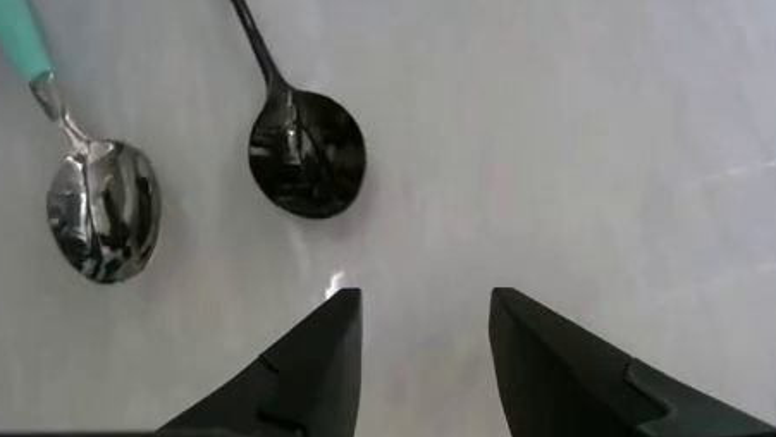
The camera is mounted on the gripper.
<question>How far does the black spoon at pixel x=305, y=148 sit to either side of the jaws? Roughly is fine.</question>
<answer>Left 36 mm.</answer>
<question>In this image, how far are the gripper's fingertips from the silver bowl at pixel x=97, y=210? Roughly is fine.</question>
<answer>119 mm.</answer>
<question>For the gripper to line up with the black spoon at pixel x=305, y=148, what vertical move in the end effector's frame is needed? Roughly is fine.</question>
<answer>Up 17 mm.</answer>
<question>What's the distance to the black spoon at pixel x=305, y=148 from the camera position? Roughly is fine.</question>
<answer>174 mm.</answer>
